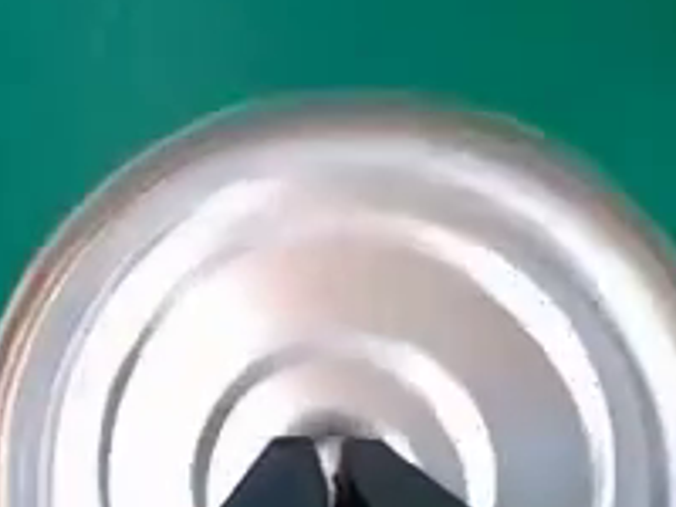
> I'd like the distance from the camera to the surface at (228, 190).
13.7 cm
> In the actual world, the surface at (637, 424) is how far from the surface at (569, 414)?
0.8 cm
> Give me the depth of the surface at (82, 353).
13.3 cm
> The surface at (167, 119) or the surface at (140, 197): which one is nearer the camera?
the surface at (140, 197)
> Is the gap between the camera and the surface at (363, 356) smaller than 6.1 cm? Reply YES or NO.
NO
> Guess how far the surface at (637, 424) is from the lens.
13.1 cm
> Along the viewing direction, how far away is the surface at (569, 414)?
13.1 cm
